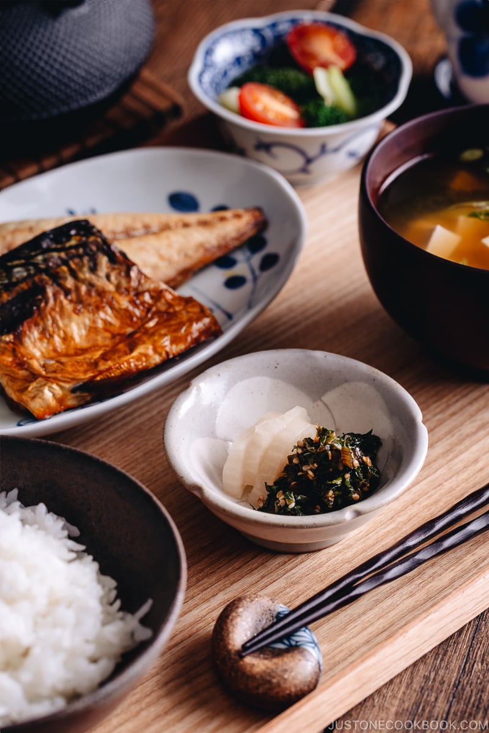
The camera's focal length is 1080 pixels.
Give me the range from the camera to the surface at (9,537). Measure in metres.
0.366

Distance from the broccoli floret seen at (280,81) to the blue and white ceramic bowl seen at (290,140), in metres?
0.053

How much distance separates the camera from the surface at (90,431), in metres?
0.444

